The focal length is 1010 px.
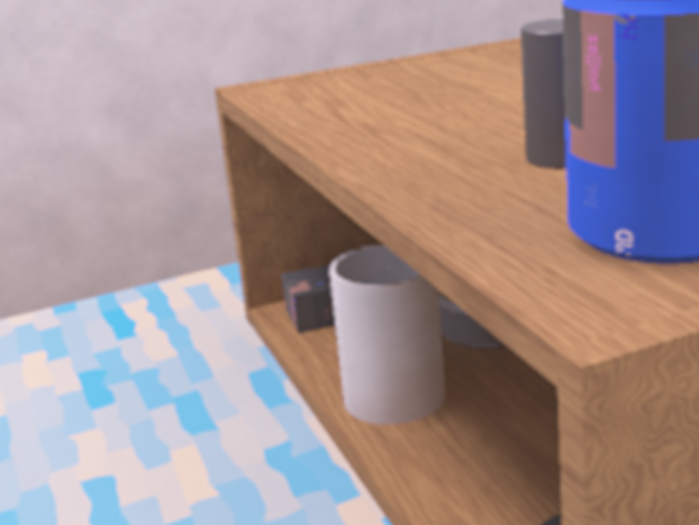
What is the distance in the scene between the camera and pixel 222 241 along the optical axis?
1324mm

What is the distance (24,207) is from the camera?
3.983 ft

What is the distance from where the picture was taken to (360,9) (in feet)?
4.23

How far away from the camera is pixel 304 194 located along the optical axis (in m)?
0.86

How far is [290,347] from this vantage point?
0.81 meters

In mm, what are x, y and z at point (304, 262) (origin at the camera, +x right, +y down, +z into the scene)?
(-38, -1, 885)

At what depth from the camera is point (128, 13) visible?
1182 millimetres

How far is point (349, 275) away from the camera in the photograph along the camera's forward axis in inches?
28.05

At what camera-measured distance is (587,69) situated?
1.350 feet

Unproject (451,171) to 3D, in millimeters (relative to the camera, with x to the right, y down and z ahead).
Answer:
(58, -52, 571)
